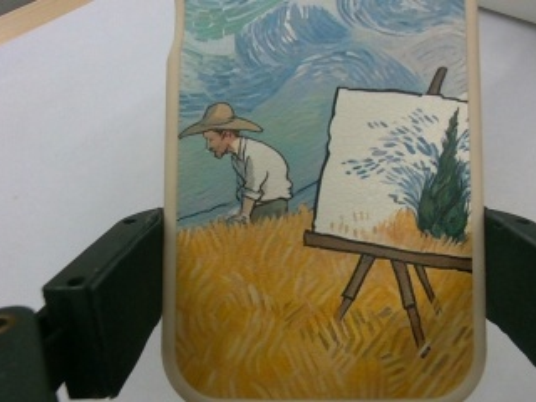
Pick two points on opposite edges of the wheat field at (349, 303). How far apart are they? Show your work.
True size: about 6.6 cm
Edge pixels: (176, 303), (471, 303)
Size in pixels = 471 - 176 = 295 px
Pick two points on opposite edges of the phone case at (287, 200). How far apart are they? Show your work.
True size: about 7.2 cm
Edge pixels: (166, 200), (481, 200)
Size in pixels = 481 - 166 = 315 px
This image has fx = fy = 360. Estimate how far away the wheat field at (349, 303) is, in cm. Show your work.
Distance from the camera = focal length * true size / size in pixels = 360 * 6.6 / 295 = 8.1 cm
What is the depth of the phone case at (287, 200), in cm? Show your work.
Distance from the camera = focal length * true size / size in pixels = 360 * 7.2 / 315 = 8.2 cm
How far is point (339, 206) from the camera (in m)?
0.082
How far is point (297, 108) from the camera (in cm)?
8.3
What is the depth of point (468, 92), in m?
0.084
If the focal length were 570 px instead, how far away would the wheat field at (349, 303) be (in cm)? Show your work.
Distance from the camera = focal length * true size / size in pixels = 570 * 6.6 / 295 = 12.8 cm
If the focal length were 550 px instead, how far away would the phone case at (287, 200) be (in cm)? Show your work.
Distance from the camera = focal length * true size / size in pixels = 550 * 7.2 / 315 = 12.6 cm
